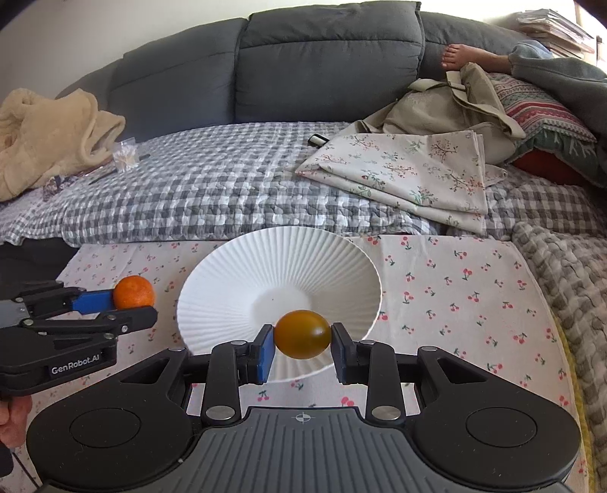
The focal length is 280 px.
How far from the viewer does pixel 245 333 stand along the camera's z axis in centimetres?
28.5

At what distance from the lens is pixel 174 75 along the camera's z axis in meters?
0.763

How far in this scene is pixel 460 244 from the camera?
1.100 ft

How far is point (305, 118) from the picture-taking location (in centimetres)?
75.0

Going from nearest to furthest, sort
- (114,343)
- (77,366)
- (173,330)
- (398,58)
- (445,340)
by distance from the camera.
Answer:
(77,366) → (114,343) → (445,340) → (173,330) → (398,58)

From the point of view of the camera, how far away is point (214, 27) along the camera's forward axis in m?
0.725

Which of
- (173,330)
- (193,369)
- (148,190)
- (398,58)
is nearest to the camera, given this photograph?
(193,369)

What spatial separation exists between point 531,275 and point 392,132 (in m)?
0.435

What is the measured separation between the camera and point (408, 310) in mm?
297

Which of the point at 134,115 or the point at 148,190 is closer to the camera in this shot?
the point at 148,190

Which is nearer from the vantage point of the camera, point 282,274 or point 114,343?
point 114,343

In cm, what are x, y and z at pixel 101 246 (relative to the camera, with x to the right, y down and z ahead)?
(-40.4, -3.2, 45.8)

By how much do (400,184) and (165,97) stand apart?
0.874 meters

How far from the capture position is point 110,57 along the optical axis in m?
0.855

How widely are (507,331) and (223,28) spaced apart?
1.149m

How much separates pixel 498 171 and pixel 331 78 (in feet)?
1.738

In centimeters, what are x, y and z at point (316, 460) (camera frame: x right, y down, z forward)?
(0.2, 3.7, 4.4)

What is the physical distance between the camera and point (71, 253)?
47.4 cm

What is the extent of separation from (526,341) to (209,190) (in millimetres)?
490

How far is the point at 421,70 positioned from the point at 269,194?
2.147ft

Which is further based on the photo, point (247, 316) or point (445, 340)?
point (247, 316)

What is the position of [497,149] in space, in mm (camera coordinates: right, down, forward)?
(359, -209, 405)

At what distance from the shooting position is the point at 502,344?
0.767 feet
